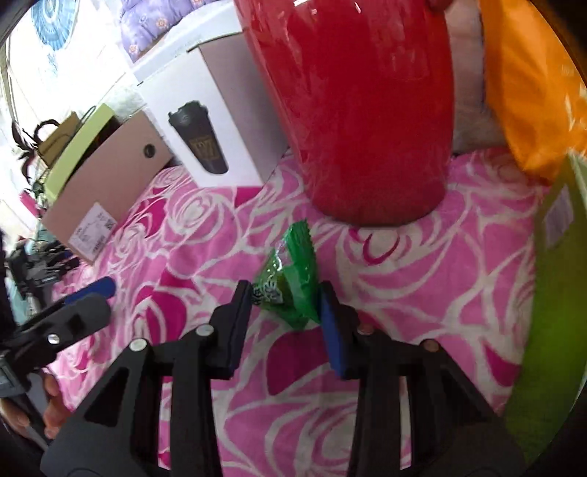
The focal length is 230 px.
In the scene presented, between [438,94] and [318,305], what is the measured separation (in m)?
0.133

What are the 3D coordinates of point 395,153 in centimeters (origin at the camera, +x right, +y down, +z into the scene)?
(6.5, -4.4, 11.3)

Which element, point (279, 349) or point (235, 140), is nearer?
point (279, 349)

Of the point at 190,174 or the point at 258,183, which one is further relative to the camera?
the point at 190,174

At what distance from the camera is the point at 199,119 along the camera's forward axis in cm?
17.3

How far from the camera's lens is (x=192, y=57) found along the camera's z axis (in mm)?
122

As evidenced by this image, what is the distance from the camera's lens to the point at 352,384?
0.093m

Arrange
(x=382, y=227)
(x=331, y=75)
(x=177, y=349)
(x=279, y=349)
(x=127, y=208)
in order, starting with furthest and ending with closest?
1. (x=127, y=208)
2. (x=382, y=227)
3. (x=279, y=349)
4. (x=331, y=75)
5. (x=177, y=349)

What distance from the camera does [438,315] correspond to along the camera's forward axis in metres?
0.095

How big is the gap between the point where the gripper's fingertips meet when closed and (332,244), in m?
0.047

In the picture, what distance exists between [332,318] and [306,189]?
0.118 meters

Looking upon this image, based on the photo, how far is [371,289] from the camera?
0.121m

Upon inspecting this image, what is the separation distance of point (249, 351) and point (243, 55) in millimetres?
235

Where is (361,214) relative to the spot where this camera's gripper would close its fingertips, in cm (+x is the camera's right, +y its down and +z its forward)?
(5.3, -4.7, 1.9)

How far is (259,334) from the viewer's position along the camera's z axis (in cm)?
12.7

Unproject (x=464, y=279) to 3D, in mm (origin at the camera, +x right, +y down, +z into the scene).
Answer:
(106, 29, 98)

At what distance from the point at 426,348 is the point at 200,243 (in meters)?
0.180

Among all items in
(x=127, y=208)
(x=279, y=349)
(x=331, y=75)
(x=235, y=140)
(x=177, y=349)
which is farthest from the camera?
(x=127, y=208)

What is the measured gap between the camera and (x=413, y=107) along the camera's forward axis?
0.092 m

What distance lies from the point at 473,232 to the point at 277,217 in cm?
14.8

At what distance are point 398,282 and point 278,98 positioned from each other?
13.4 centimetres

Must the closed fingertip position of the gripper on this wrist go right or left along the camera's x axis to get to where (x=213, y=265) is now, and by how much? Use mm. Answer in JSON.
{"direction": "left", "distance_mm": 56}

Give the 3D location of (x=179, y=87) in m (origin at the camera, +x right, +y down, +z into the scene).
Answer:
(-0.088, -0.122, 0.148)

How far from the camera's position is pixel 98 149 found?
0.245 metres

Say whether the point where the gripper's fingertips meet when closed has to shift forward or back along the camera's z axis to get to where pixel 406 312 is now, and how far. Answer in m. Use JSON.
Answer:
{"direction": "back", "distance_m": 0.025}

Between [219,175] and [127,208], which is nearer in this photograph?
[219,175]

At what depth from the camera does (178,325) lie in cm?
14.8
